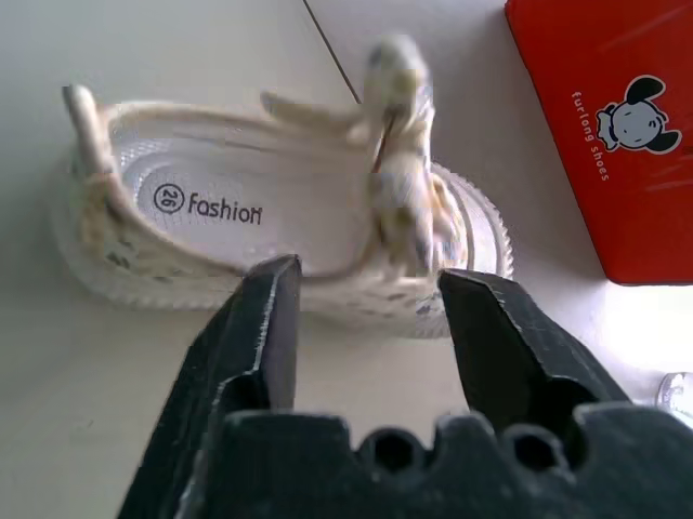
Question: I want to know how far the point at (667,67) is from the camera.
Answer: I'd say 21.9 centimetres.

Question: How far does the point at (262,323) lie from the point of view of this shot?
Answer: Close to 7.0 centimetres.

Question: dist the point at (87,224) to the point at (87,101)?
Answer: I'd say 3.5 centimetres.

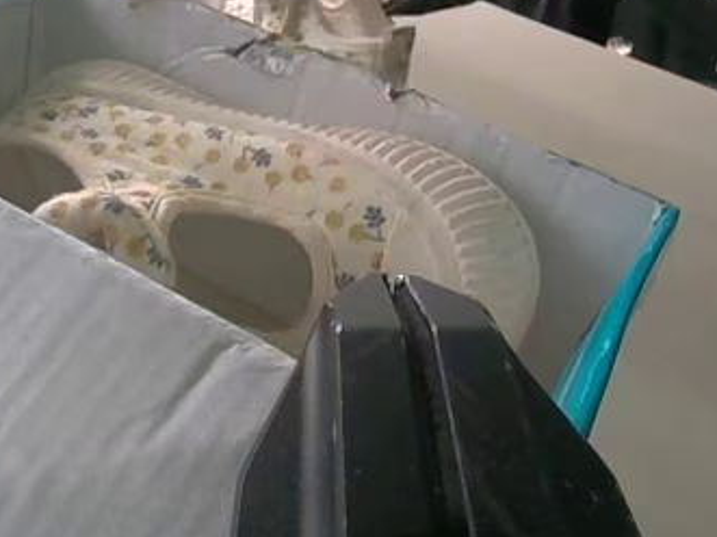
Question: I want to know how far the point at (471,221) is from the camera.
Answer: I'd say 23.5 centimetres.

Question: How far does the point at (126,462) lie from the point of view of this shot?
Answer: Close to 11.4 centimetres.

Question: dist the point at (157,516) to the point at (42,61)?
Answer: I'd say 24.4 centimetres.

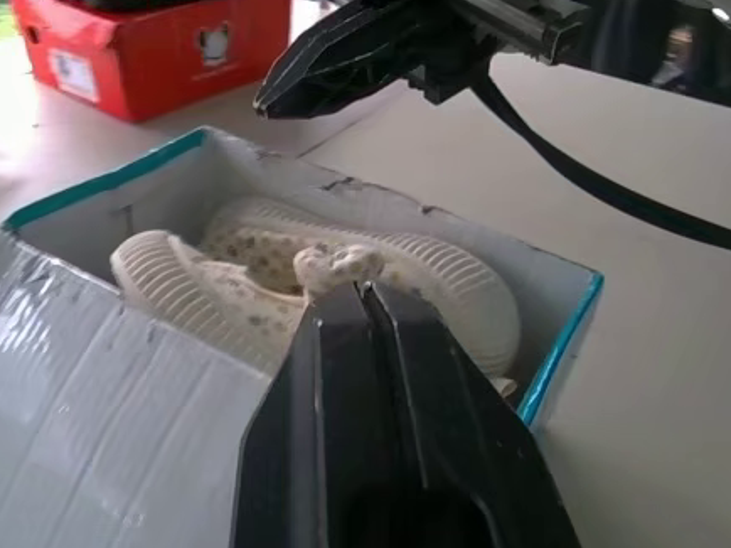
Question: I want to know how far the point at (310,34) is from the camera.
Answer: I'd say 22.9 centimetres.

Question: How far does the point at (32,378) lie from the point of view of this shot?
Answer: Close to 22.5 centimetres.

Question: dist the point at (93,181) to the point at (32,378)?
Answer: I'd say 10.4 centimetres.

